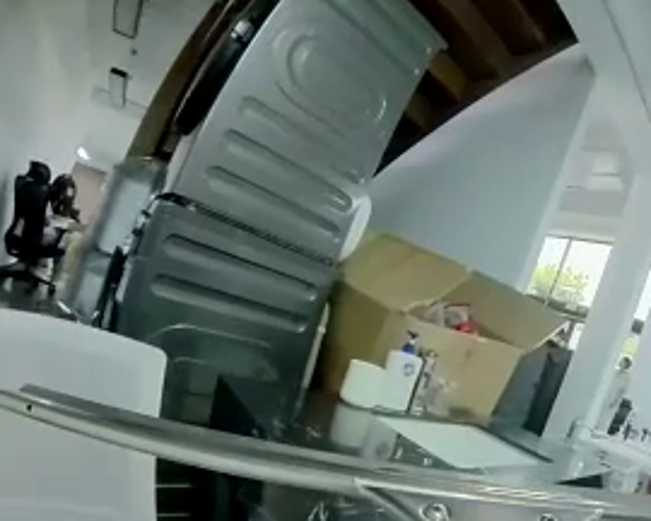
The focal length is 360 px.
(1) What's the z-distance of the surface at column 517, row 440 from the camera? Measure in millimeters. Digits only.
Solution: 878
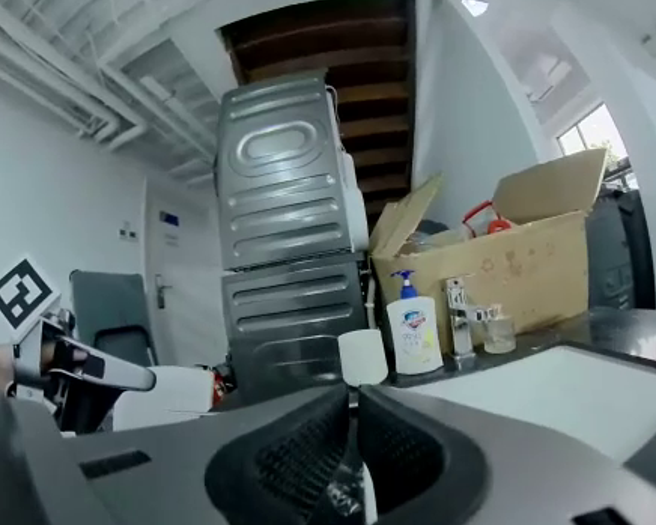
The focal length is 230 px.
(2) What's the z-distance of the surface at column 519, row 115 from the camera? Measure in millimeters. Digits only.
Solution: 698
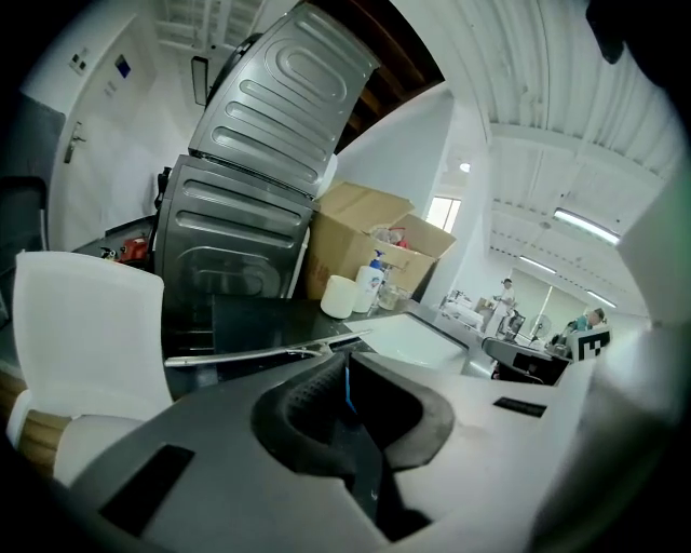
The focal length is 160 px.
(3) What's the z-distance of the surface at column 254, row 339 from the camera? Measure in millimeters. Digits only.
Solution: 244
